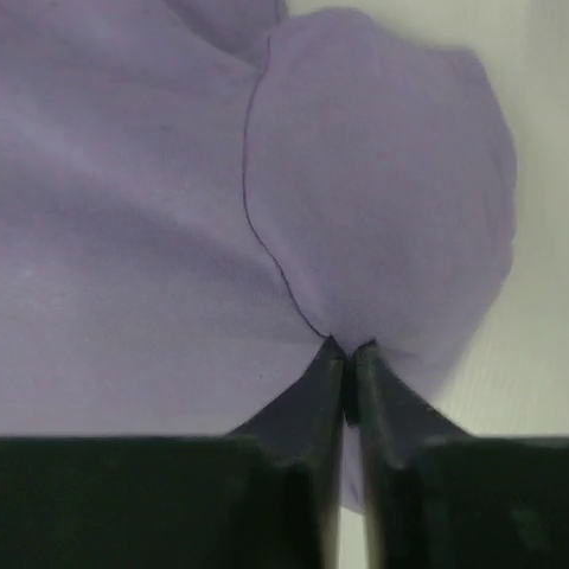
The gap between the jaw tips and the cloth at <185, 184> is about 11.8 cm.
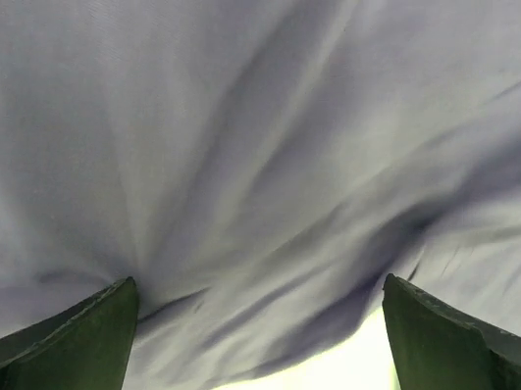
The gap between the jaw tips and the cloth at <232, 151> is about 4.8 cm.
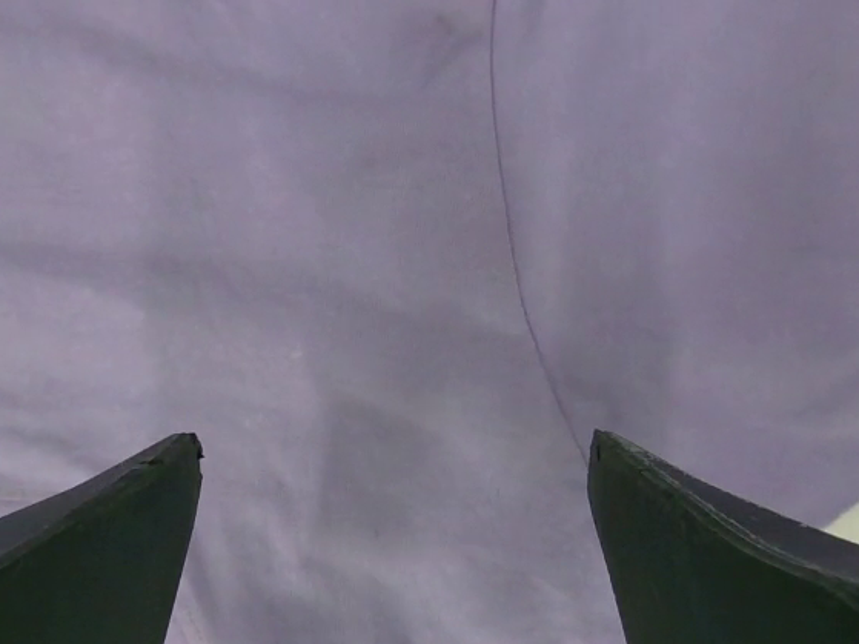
The gap between the jaw tips and the cloth at <380, 239> is about 7.6 cm.
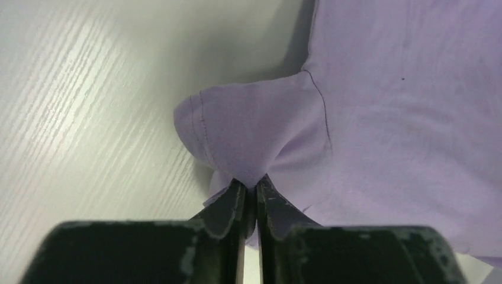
The gap between the jaw tips and the cloth at <370, 132> is about 14.1 cm.
